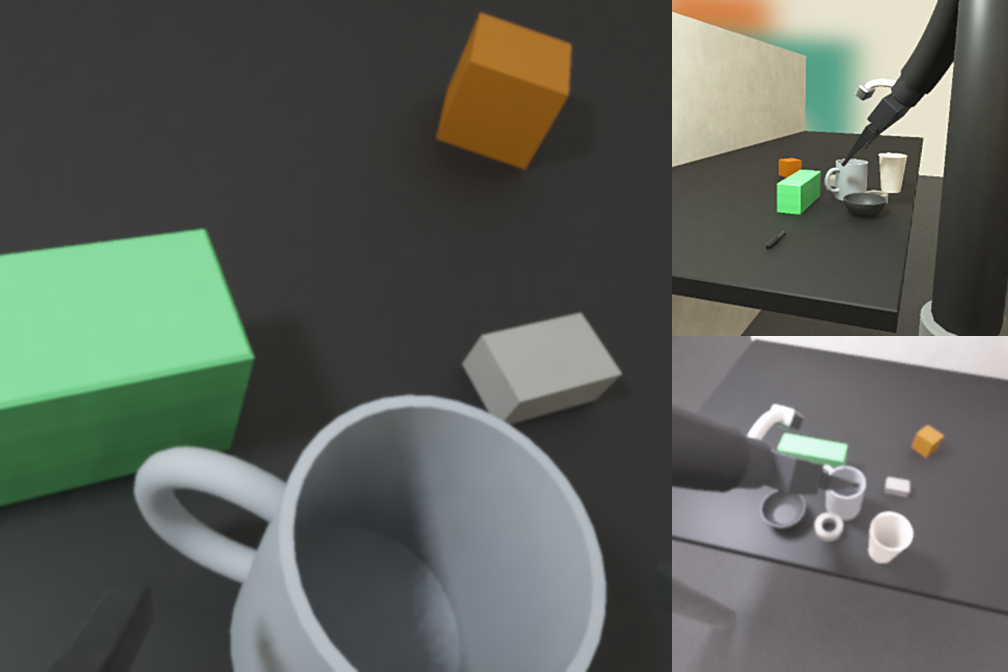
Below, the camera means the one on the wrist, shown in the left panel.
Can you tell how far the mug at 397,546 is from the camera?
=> 24.8 centimetres
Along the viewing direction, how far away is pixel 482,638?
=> 21.8 centimetres
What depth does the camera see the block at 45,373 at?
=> 19.1 centimetres
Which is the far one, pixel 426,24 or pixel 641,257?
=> pixel 426,24
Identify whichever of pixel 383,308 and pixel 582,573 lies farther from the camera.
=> pixel 383,308
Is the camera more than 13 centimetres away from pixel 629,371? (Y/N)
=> Y
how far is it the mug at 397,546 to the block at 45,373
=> 12.7 centimetres
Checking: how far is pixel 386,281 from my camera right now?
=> 31.9 centimetres
